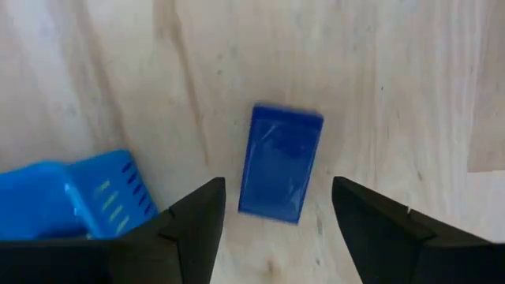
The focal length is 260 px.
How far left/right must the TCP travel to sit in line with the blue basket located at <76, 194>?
Left 8.1 centimeters.

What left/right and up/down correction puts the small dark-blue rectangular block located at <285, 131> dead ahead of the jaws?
Right 0.4 centimeters, then up 1.9 centimeters.

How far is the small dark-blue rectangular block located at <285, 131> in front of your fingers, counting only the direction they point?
2.1 centimeters.

